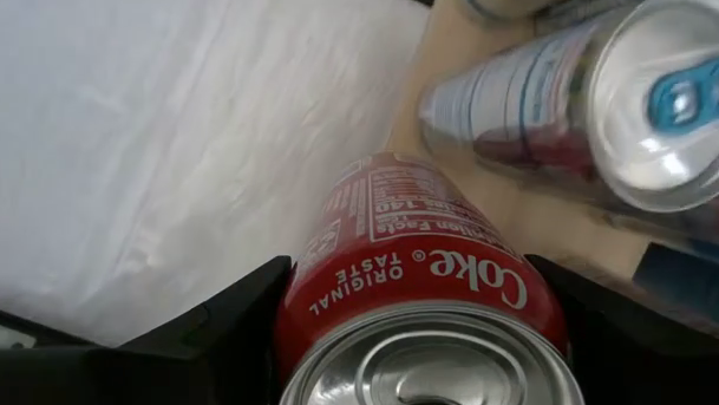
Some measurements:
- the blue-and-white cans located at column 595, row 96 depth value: 8.5 centimetres
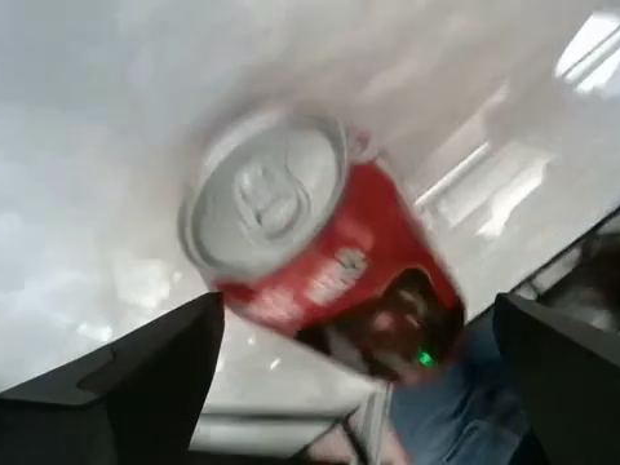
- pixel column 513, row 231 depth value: 28.9 centimetres
